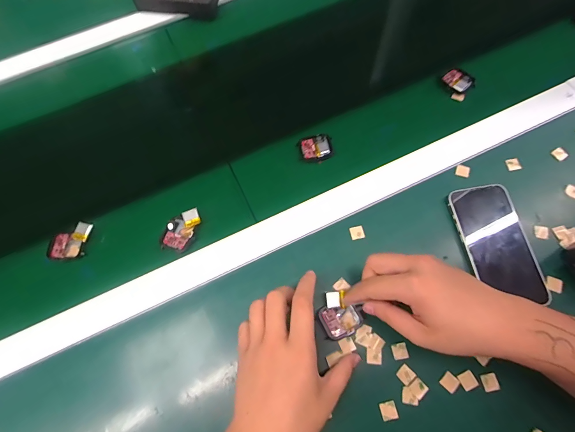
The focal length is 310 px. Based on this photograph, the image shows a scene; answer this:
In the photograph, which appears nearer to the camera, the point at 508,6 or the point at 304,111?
the point at 508,6

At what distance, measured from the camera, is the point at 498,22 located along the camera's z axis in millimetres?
589

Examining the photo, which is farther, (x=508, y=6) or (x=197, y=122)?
(x=197, y=122)

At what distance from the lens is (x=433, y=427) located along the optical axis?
0.332 metres

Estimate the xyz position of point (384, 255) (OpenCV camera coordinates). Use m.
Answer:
(0.093, 0.038, 0.301)

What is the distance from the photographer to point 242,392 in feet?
0.926

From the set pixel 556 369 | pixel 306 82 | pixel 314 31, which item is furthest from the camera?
pixel 306 82

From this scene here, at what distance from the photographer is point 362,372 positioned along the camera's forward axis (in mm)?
357

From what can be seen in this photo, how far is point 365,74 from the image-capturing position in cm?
92.5

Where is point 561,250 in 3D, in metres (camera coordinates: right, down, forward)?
(0.318, 0.040, 0.363)

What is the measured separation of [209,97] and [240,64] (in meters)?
0.146

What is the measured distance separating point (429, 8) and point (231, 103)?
0.626 meters

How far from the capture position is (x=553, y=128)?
0.415m

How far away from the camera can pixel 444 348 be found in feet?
0.868

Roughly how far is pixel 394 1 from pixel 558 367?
2.670ft

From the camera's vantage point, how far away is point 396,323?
0.290 m

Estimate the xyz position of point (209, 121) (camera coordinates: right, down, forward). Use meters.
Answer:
(-0.265, -0.320, 1.051)

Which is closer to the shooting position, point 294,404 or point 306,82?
point 294,404

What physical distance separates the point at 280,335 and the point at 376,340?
0.118 meters

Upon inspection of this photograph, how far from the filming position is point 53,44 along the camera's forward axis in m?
0.493

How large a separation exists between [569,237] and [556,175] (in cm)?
8.3

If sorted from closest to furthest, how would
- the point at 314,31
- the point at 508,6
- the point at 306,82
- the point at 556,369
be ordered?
the point at 556,369 < the point at 508,6 < the point at 314,31 < the point at 306,82

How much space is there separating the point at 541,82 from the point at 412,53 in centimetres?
32.0
